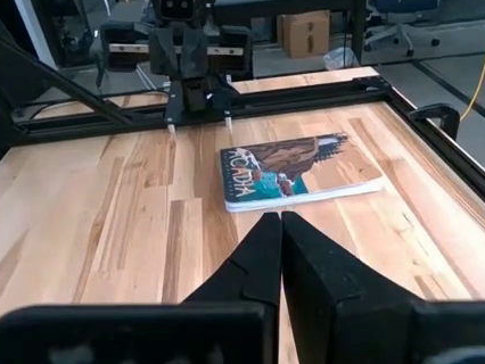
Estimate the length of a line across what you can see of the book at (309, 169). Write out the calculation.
Actual size ~ 21.3 cm
Opposite edges: (223, 181), (370, 161)
Apparent size = sqrt((370 - 223)**2 + (181 - 161)**2) = 148 px
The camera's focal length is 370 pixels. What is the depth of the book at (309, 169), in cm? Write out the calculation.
Depth = focal length * actual size / apparent size = 370 * 21.3 / 148 = 53.2 cm
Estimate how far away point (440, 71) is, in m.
2.788
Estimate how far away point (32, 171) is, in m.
0.607
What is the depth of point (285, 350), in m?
0.334
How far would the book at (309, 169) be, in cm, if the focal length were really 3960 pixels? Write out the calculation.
Depth = focal length * actual size / apparent size = 3960 * 21.3 / 148 = 569.9 cm
